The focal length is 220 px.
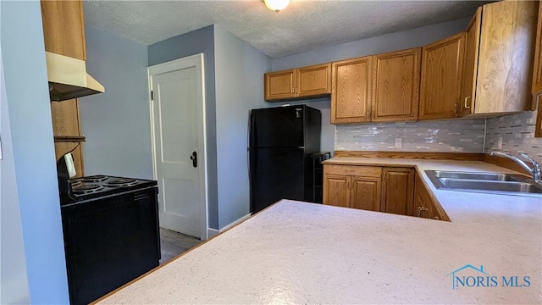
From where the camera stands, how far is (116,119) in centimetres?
249

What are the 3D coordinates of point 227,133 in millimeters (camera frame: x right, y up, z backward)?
(-511, 223, -2566)

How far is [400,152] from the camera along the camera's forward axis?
269cm

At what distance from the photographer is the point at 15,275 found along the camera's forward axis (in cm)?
98

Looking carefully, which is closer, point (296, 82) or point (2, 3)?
point (2, 3)

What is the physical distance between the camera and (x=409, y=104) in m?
2.39

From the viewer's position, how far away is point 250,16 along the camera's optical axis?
7.06 feet

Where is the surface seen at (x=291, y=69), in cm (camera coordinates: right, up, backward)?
(29, 114, -302)

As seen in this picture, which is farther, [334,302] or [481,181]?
[481,181]

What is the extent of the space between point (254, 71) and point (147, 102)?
4.72 ft

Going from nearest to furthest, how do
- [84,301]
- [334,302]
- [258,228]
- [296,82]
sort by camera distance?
1. [334,302]
2. [258,228]
3. [84,301]
4. [296,82]

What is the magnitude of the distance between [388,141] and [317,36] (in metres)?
1.55

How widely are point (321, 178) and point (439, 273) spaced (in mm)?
2305

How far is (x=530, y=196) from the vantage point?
106cm

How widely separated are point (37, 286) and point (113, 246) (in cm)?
40

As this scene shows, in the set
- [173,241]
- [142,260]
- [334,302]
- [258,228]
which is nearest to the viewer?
[334,302]

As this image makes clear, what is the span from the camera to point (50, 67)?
113 centimetres

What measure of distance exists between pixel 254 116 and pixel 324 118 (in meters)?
1.01

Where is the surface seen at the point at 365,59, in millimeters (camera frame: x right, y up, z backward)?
(1105, 1085, -2562)

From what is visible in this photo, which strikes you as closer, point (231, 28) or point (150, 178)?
point (231, 28)

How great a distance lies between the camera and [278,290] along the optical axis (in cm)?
45

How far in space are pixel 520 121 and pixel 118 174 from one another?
3.77 m

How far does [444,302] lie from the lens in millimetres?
418
